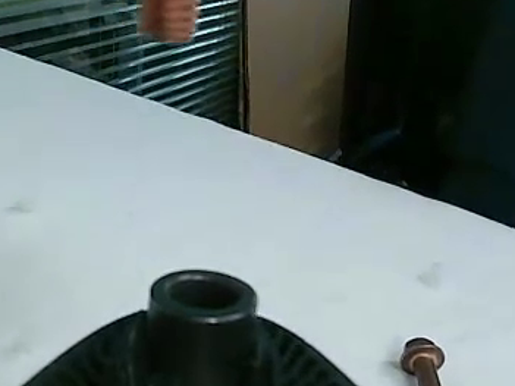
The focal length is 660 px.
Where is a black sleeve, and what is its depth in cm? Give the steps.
Position in the image: (200, 370)
Endpoints: (138, 381), (260, 377)
Size in pixels = √((260 - 138)² + (381 - 377)²) = 122 px
Actual size ≈ 2.1 cm
Distance from the camera = focal length · actual size / size in pixels = 660 · 2.1 / 122 = 11.4 cm
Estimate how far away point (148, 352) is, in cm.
11.4
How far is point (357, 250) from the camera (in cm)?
40.1
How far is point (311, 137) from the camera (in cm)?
158.9
